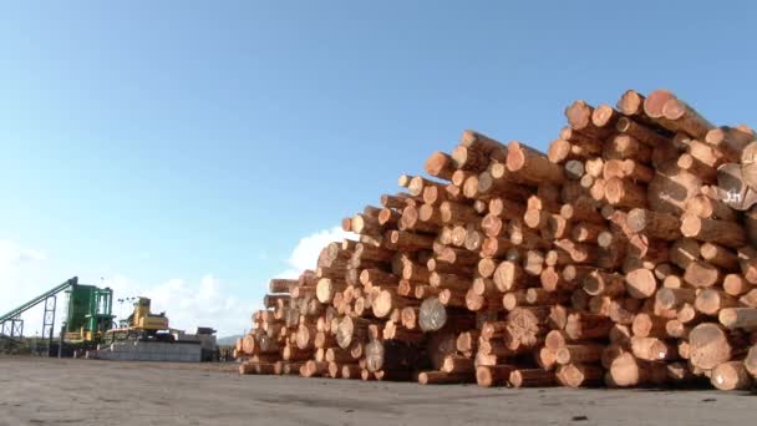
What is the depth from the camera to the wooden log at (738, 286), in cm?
749.6
